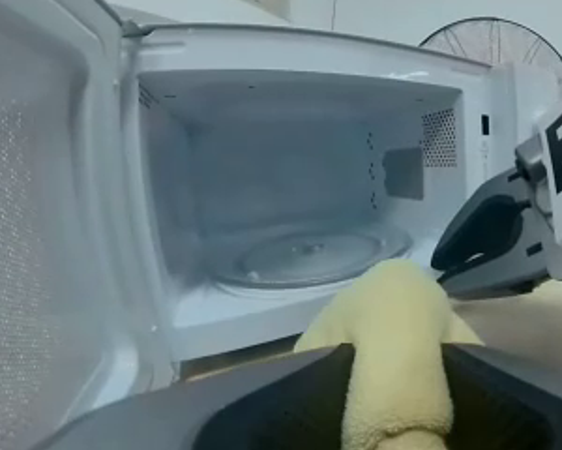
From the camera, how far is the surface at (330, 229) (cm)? approx. 44.9 cm
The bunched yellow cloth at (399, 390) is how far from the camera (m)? approx. 0.073 m
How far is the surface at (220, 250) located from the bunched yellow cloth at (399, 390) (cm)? approx. 36.3 cm
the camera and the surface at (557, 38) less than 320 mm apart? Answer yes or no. no
